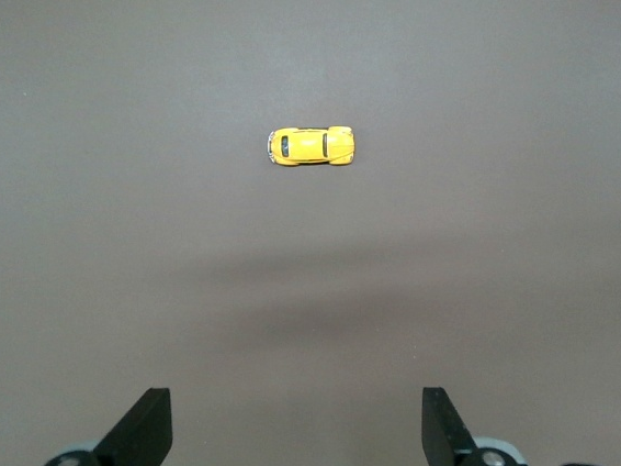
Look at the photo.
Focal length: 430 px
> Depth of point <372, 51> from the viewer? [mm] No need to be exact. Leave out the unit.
534
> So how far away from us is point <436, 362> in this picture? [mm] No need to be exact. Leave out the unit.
613
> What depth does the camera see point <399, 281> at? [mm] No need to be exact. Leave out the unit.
590
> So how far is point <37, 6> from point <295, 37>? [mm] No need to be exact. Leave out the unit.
315
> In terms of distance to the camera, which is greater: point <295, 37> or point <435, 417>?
point <295, 37>
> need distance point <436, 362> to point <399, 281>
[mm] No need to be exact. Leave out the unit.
135
